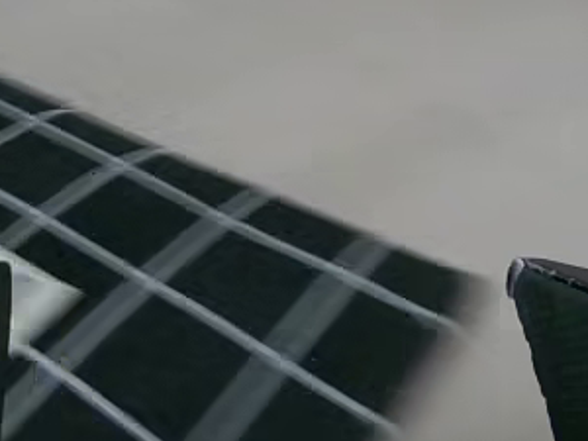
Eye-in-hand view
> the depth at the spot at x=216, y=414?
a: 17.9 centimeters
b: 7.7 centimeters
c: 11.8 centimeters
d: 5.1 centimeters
a
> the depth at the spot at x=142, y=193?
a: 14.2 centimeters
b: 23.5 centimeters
b
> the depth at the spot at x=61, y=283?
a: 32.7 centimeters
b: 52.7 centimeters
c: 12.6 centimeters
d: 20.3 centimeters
d
